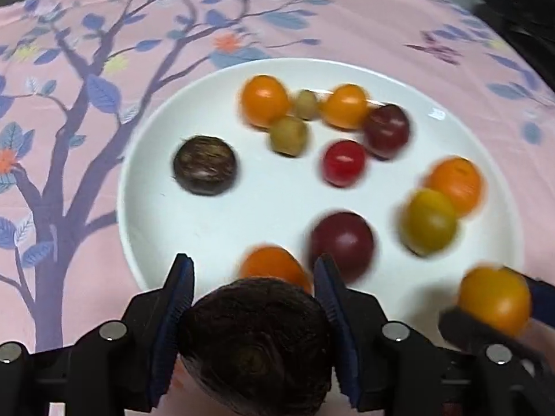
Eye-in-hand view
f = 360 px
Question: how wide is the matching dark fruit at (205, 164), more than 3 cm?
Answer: Yep

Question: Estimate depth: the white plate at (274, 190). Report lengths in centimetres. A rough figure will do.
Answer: About 23 cm.

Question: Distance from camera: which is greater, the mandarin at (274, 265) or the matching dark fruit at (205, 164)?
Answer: It's the matching dark fruit.

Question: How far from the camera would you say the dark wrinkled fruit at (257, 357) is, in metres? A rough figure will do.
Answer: Somewhere near 0.08 m.

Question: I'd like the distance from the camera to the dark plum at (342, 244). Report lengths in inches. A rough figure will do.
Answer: Looks like 7 in.

